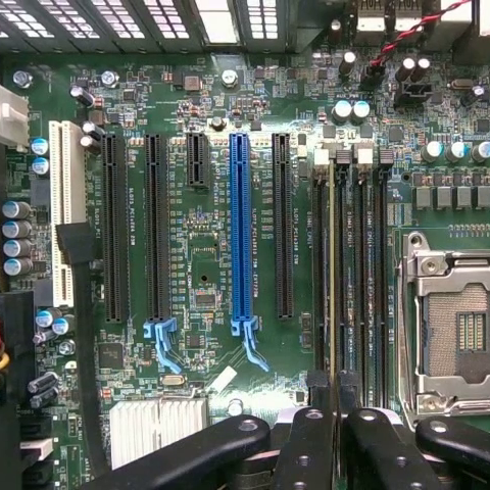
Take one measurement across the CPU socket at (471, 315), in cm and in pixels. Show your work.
Physical span ≈ 8.4 cm
Opposite edges: (471, 250), (471, 414)
Apparent span = 414 − 250 = 164 px
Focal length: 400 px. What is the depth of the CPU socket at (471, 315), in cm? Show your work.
Depth = focal length × physical span / apparent span = 400 × 8.4 / 164 = 20.5 cm
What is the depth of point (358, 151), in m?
0.185
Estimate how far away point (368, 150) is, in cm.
18.6
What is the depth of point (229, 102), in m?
0.201
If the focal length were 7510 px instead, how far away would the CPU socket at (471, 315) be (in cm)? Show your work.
Depth = focal length × physical span / apparent span = 7510 × 8.4 / 164 = 384.7 cm
